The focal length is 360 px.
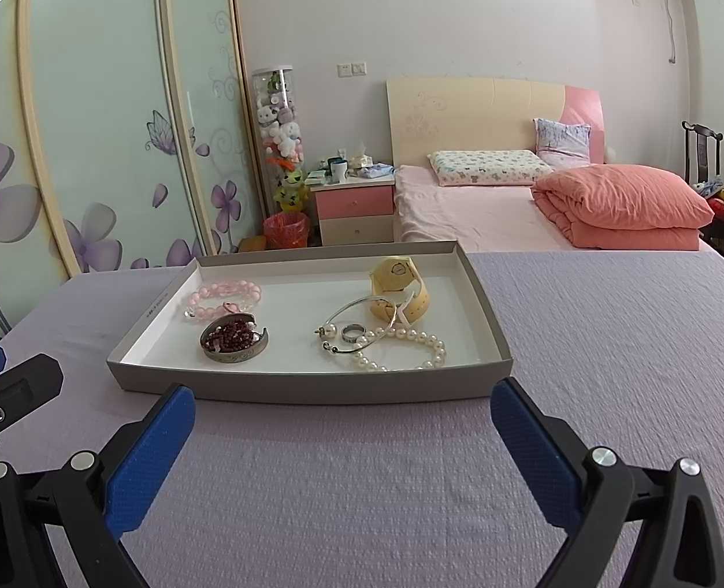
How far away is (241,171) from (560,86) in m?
2.11

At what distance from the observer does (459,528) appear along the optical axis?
0.527ft

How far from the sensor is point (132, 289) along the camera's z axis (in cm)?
43.6

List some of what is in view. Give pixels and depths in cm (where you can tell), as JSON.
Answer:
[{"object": "pink bead bracelet", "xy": [223, 297]}, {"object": "grey tray", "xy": [287, 386], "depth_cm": 23.7}, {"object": "pearl bracelet", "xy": [403, 351]}, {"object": "thin silver bangle", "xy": [356, 319]}, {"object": "yellow watch", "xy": [400, 285], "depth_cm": 36.7}, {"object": "lilac tablecloth", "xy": [634, 339], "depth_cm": 26.6}]

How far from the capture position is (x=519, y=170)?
5.387ft

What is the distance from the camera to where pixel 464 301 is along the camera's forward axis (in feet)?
1.12

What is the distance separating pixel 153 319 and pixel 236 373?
160 mm

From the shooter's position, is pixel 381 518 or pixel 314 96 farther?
pixel 314 96

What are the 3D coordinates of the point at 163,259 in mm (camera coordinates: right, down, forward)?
(-774, -132, 1234)

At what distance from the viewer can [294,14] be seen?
5.487 ft

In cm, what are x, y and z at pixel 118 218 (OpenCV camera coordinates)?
(-80.6, -24.7, 96.3)

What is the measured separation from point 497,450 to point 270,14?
2448 millimetres

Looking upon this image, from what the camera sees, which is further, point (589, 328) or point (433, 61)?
point (433, 61)

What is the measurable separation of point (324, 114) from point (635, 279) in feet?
6.81

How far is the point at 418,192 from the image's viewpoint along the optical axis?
1679mm

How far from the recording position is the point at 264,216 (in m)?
2.33

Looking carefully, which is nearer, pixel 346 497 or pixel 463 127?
pixel 346 497

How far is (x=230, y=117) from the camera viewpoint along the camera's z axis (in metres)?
1.77
